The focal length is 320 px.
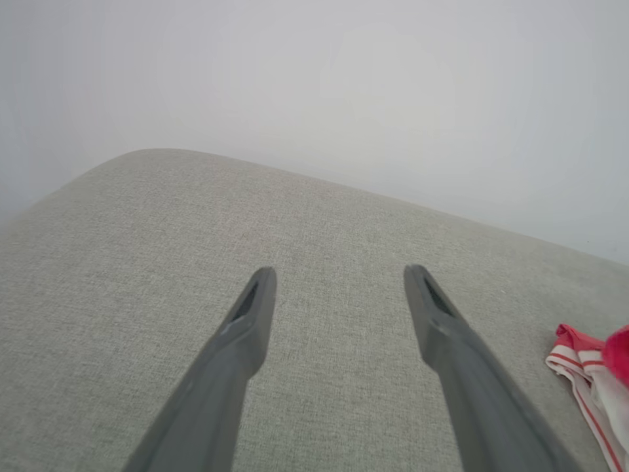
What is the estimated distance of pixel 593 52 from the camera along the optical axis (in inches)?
17.13

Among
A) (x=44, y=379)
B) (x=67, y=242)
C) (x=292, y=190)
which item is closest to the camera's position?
(x=44, y=379)

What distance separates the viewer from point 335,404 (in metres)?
0.192

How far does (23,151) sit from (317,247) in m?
0.622

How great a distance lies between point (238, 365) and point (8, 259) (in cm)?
26.9

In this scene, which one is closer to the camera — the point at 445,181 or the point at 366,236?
the point at 366,236

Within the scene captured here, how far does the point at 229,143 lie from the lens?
567mm

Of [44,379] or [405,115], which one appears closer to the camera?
[44,379]

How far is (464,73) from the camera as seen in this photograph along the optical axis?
47.3 centimetres

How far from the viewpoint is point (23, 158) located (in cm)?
60.0

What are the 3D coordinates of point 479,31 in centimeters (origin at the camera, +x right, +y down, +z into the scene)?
(24.3, -30.3, 43.9)

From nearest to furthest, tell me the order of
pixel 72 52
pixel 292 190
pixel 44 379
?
pixel 44 379, pixel 292 190, pixel 72 52

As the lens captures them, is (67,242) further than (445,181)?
No

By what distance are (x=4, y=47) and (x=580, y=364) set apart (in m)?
0.837

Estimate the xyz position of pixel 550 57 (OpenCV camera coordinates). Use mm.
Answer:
(362, -276, 446)

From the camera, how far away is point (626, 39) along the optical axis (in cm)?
41.8

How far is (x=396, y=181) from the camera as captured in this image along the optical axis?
581 mm

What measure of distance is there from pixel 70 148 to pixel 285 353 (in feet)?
2.002

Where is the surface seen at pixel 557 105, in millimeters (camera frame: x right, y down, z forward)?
(401, -216, 483)

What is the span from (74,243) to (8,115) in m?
0.483

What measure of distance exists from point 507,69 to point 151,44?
55.0cm

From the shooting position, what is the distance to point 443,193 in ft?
1.926

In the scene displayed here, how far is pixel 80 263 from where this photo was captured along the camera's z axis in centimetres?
25.2
